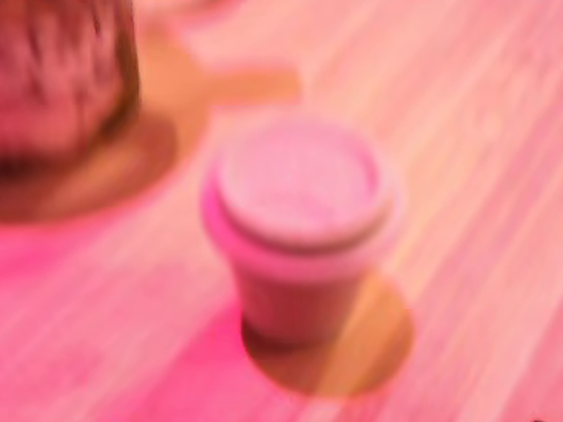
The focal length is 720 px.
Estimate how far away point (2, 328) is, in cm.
15.3
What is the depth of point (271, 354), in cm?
15.0
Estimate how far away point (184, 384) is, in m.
0.146
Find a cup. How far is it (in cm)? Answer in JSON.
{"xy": [303, 207], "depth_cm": 12.1}
